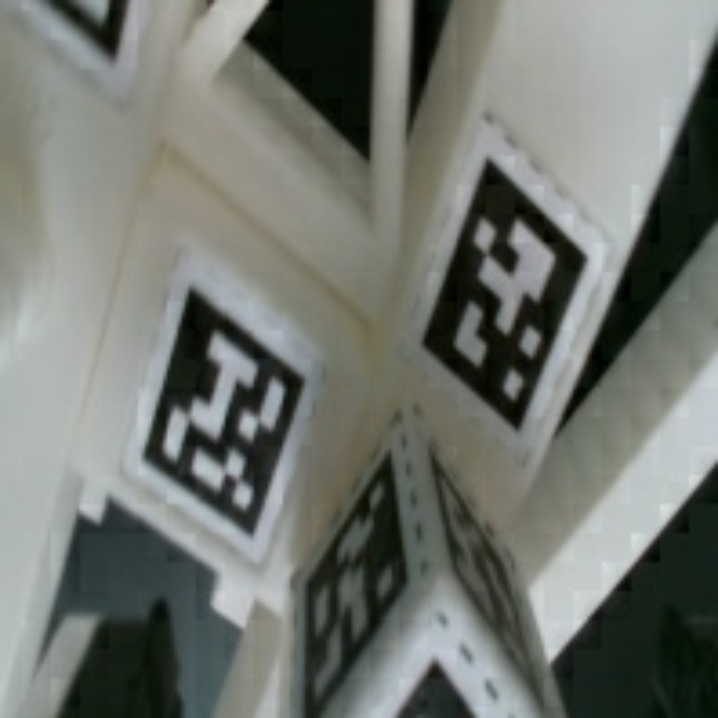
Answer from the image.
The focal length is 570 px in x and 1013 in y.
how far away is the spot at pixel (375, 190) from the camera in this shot 0.095 meters
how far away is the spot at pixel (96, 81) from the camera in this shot 0.082 meters
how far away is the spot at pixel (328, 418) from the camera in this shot 0.096 meters
